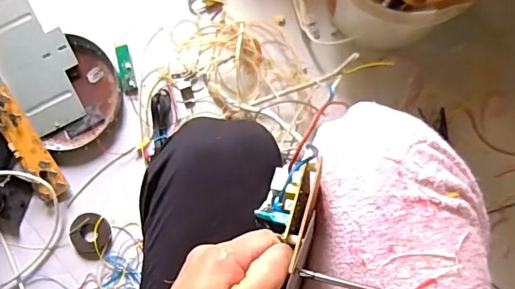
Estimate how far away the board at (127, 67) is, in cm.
83.0
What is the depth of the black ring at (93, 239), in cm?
81.9
